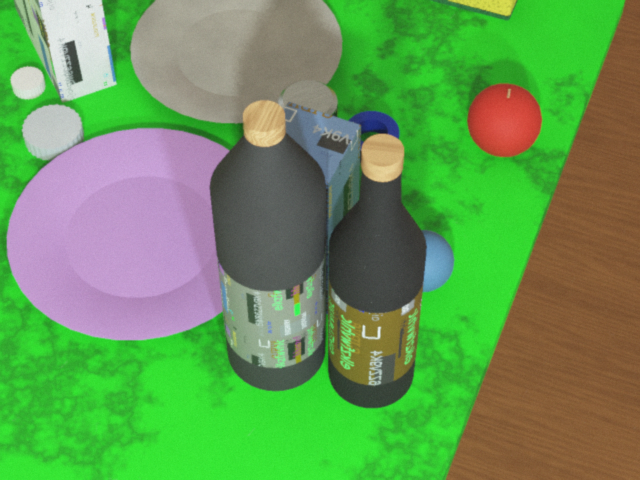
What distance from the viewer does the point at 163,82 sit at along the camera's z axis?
4.534ft

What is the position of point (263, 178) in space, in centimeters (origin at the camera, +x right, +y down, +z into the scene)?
(-4.1, -4.4, 97.3)

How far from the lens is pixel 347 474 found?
3.709ft

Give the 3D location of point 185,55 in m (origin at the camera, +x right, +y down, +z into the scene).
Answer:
(-0.141, -0.194, 1.416)

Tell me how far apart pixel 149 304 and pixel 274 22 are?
381mm

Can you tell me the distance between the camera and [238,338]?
3.707 ft

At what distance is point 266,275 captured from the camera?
1.037 m

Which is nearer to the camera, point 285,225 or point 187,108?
point 285,225

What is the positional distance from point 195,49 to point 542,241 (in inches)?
40.59

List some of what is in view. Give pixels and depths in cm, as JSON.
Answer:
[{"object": "bottle", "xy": [271, 253], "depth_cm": 101.4}]

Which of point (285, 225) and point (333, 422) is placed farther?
point (333, 422)

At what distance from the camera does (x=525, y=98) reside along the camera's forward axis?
1.297 meters

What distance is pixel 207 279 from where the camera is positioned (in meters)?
1.240

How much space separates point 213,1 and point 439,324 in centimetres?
46.8

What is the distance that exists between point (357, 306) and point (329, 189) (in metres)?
0.101

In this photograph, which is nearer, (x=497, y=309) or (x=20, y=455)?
(x=20, y=455)

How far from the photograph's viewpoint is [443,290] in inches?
48.89

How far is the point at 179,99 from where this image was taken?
136.7cm
